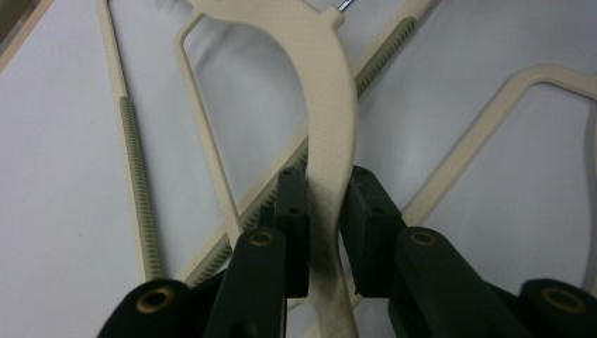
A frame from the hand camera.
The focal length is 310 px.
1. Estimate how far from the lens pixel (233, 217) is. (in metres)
Roughly 0.152 metres.
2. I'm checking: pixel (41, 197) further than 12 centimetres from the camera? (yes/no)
yes
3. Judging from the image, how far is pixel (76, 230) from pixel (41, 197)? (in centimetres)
About 9.0 centimetres.
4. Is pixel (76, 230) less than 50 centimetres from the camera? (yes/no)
yes
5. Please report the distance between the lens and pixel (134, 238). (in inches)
Close to 7.8 inches.
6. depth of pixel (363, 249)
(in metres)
It's 0.075 metres away.
